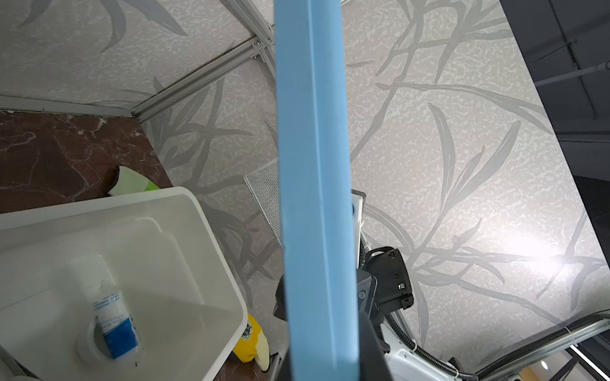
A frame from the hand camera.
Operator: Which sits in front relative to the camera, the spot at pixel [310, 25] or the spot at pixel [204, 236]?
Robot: The spot at pixel [310, 25] is closer to the camera.
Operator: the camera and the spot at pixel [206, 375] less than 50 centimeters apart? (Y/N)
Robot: Y
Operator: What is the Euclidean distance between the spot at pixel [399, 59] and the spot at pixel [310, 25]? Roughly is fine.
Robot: The distance is about 73 centimeters.
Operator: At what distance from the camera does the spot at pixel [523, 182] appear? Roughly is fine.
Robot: The depth is 70 centimeters.
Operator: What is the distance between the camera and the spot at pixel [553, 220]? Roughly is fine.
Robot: I'd say 71 centimeters.
